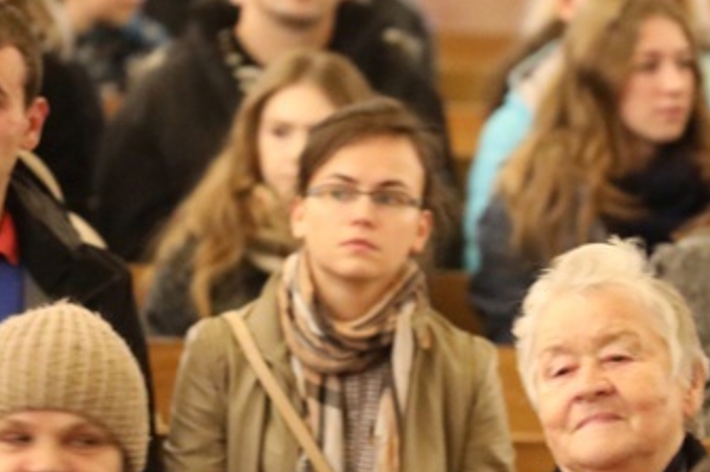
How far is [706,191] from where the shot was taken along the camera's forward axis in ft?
38.8

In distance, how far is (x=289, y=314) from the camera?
9240 mm

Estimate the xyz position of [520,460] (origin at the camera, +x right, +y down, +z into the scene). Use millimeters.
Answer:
(296, 402, 9572)

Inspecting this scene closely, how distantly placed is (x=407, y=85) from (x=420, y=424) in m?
4.10

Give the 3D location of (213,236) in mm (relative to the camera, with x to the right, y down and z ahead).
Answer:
(-288, 0, 10874)

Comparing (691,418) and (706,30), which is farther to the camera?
(706,30)

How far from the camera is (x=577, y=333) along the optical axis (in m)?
7.24

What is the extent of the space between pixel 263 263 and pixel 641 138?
4.65 feet

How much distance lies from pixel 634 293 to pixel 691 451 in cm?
24

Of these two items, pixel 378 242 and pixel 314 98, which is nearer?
pixel 378 242

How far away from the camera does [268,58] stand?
1274 cm

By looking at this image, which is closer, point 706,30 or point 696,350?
point 696,350

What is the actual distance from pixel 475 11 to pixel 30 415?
55.0 feet

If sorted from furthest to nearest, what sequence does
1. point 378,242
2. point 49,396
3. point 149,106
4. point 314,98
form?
1. point 149,106
2. point 314,98
3. point 378,242
4. point 49,396

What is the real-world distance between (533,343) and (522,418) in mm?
3119

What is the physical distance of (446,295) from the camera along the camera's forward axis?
11.9 m

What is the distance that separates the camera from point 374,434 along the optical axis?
9134 mm

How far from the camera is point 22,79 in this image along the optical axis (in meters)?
9.27

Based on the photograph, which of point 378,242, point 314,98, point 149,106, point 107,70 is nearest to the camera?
point 378,242

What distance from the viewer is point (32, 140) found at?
943 centimetres

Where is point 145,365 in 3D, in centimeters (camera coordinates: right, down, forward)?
(-36, 22, 921)

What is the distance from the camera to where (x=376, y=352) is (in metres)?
9.21

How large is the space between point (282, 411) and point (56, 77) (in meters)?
3.74
